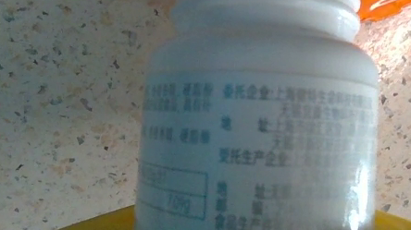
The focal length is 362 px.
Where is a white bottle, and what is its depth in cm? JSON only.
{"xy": [260, 136], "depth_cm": 5.4}
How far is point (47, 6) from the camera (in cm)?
10.4
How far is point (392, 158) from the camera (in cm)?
13.4
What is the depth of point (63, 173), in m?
0.12
